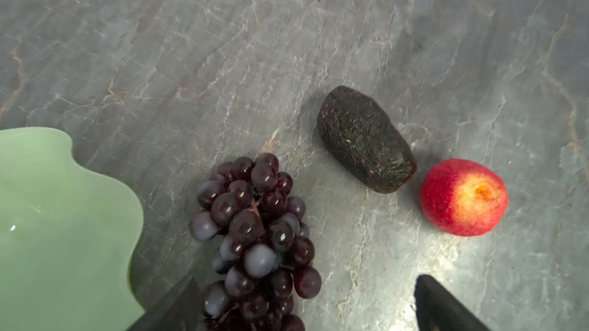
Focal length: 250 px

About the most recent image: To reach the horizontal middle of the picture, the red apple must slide left.
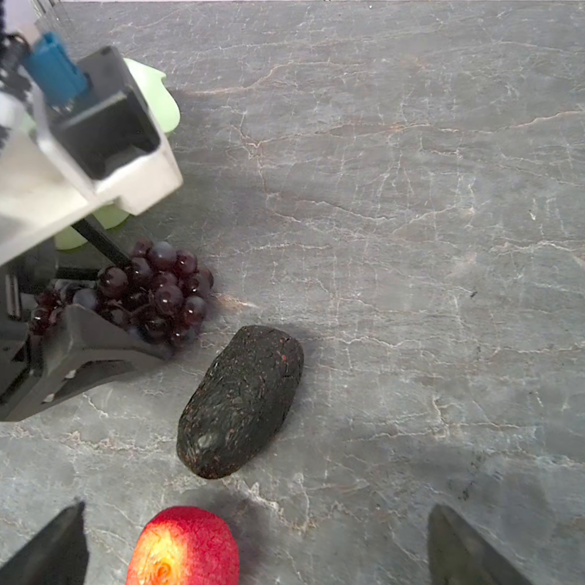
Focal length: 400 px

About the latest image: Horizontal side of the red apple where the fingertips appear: right
